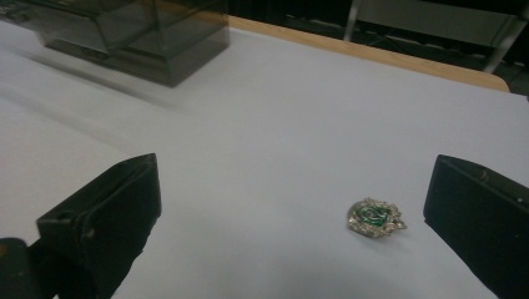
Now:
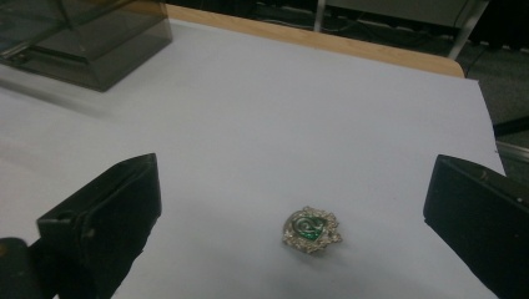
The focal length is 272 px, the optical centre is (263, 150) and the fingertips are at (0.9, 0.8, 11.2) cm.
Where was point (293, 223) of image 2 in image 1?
[357, 211]
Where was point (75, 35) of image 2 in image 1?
[159, 36]
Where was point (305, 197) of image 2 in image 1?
[360, 191]
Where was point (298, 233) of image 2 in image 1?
[364, 220]
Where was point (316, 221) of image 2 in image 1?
[379, 210]
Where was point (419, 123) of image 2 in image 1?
[466, 132]
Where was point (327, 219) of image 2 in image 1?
[390, 209]
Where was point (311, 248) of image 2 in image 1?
[377, 233]
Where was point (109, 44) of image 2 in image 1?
[182, 45]
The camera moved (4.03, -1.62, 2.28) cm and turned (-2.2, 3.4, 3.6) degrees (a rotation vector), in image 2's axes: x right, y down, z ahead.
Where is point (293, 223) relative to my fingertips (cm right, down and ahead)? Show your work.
Same point in image 1: (357, 211)
Lens distortion: small
Without the rotation = (357, 211) rotated by (2.2, -3.4, -3.6) degrees = (342, 194)
Disparity in x = 342 - 293 = 49 px
Pixels from centre = 342 - 263 = 79 px
Depth = (focal length * move right - pixels from centre * move ahead) / disparity = (272 * 4.03 - 79 * 2.28) / 49 = (1096.16 - 180.12) / 49 = 916.04 / 49 = 18.7 cm
Right of the camera = (x - centre x) * depth / focal length = (293 - 263) * 18.7 / 272 = 2.1 cm
Down from the camera = (y - centre y) * depth / focal length = (223 - 150) * 18.7 / 272 = 5.0 cm
From the fingertips = (right, down, depth) - fingertips = (2.1, 5.0, 18.7) - (0.9, 0.8, 11.2) = (1.2, 4.2, 7.5) cm
Between the fingers? no
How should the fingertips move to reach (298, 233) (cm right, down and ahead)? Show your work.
Same point in image 1: (364, 220)
Lens distortion: small
Without the rotation = (364, 220) rotated by (2.2, -3.4, -3.6) degrees = (349, 202)
Disparity in x = 349 - 298 = 51 px
Pixels from centre = 349 - 263 = 86 px
Depth = (focal length * move right - pixels from centre * move ahead) / disparity = (272 * 4.03 - 86 * 2.28) / 51 = (1096.16 - 196.08) / 51 = 900.08 / 51 = 17.6 cm
Right of the camera = (x - centre x) * depth / focal length = (298 - 263) * 17.6 / 272 = 2.3 cm
Down from the camera = (y - centre y) * depth / focal length = (233 - 150) * 17.6 / 272 = 5.4 cm
From the fingertips = (right, down, depth) - fingertips = (2.3, 5.4, 17.6) - (0.9, 0.8, 11.2) = (1.4, 4.6, 6.4) cm
Between the fingers? no
